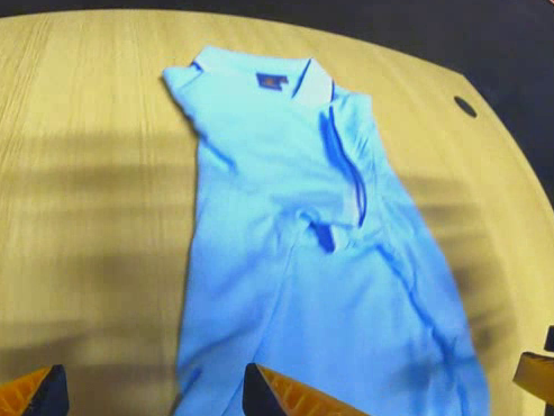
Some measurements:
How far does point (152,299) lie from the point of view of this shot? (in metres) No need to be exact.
0.22m

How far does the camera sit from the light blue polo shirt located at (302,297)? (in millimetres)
258mm

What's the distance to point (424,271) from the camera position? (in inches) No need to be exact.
12in

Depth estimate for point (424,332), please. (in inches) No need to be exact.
11in

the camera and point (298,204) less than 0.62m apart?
yep

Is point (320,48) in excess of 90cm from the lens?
nope

